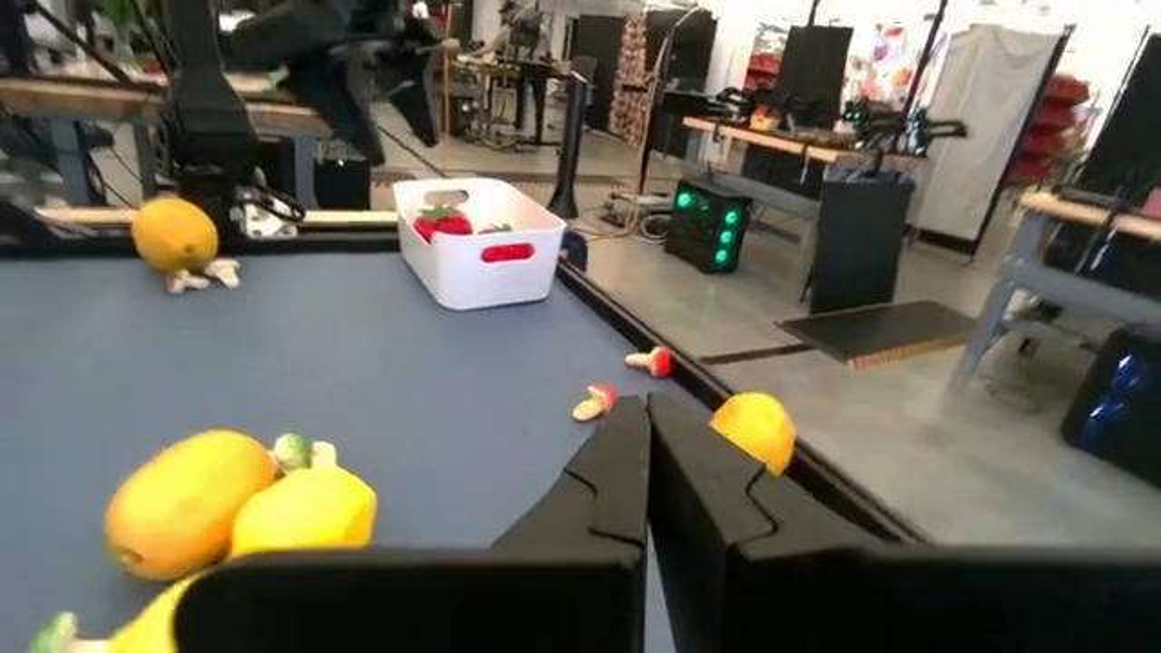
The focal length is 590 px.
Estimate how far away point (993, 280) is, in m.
4.41
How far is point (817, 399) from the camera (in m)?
2.40
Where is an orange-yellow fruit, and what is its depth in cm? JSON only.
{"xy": [175, 506], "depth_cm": 25.5}
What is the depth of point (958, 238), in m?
4.69
